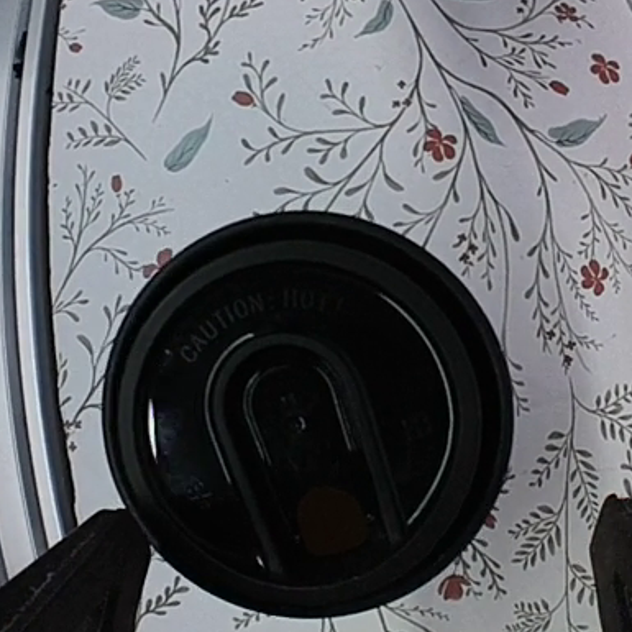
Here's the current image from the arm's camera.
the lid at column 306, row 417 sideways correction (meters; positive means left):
0.011
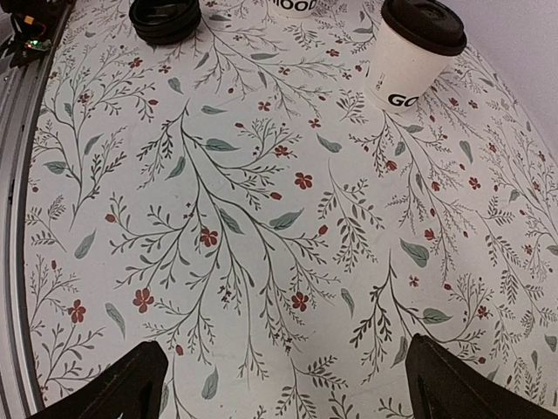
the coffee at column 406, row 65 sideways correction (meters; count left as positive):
-0.119
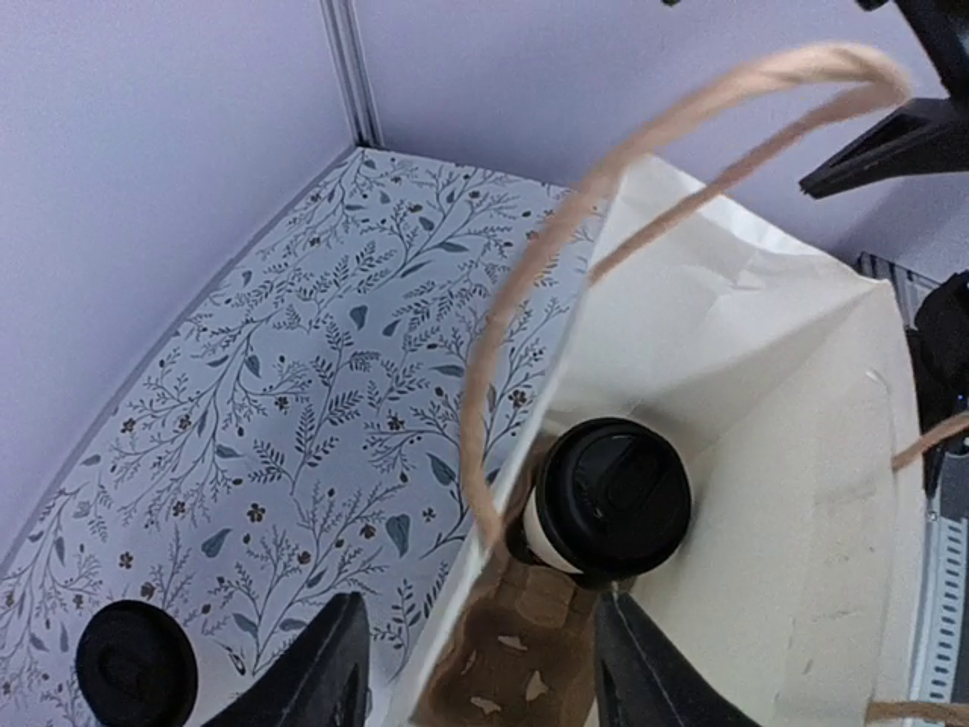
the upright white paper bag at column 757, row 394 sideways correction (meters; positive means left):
-0.136
